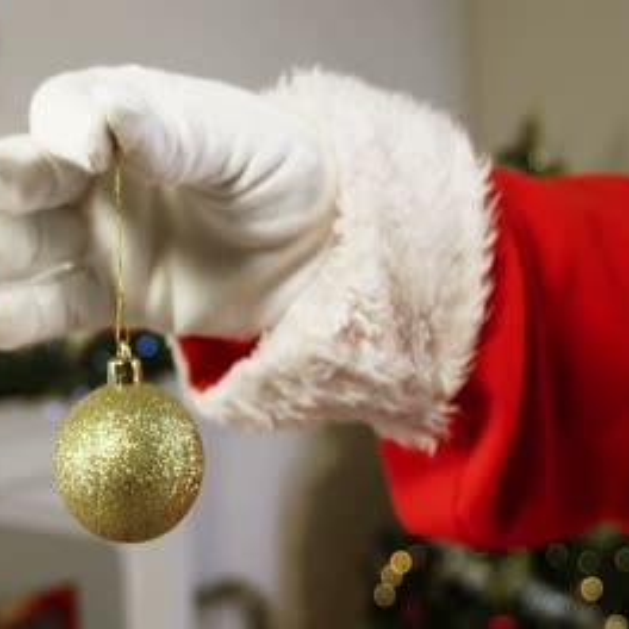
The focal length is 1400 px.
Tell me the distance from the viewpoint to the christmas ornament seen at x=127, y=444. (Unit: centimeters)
51.0 cm
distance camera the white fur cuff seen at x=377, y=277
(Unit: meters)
0.597 m
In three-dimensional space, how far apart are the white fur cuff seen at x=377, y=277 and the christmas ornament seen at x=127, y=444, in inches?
5.8 in
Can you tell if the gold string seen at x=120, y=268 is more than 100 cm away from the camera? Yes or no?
no
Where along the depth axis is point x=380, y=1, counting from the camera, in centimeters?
201.4 cm
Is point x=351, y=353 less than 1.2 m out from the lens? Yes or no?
yes
